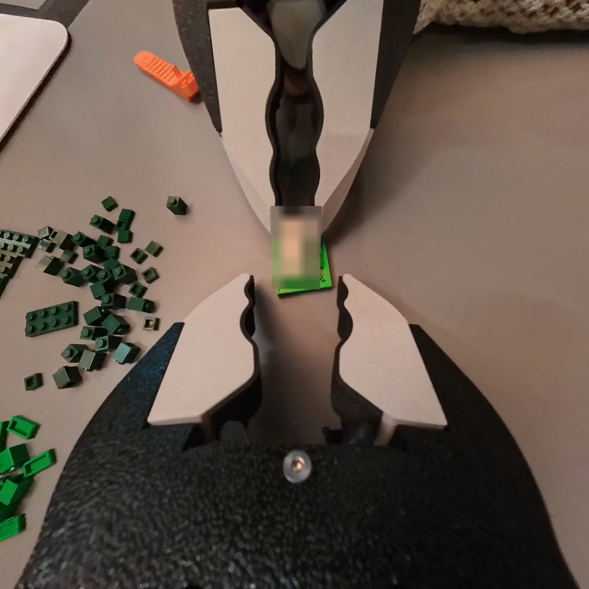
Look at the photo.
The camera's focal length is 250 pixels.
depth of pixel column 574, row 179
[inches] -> 5.8 in
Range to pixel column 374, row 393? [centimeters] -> 6.8 cm
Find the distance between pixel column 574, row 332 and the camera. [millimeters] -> 127 mm
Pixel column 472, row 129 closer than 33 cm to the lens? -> yes
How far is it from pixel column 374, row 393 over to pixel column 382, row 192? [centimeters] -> 13.4 cm
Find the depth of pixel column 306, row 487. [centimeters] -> 4.7 cm
